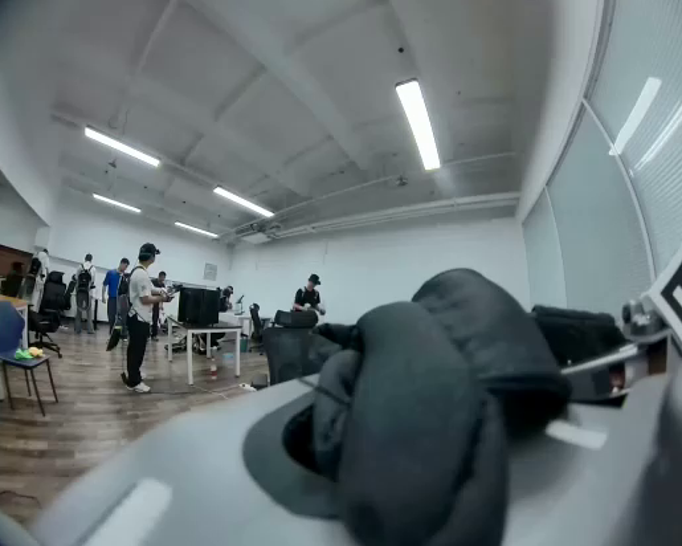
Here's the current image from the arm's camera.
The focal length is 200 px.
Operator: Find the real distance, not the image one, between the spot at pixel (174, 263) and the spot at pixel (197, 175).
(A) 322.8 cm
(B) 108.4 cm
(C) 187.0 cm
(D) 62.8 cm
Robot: (A) 322.8 cm
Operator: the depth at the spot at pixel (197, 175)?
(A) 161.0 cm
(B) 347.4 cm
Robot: (B) 347.4 cm
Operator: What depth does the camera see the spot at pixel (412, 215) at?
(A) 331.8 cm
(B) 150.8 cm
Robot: (A) 331.8 cm
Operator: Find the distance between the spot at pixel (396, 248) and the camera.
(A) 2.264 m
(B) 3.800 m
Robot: (B) 3.800 m
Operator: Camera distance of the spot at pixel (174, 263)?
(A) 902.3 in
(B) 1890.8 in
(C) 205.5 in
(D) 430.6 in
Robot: (C) 205.5 in
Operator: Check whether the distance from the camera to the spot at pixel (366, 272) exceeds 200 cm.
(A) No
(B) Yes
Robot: (B) Yes
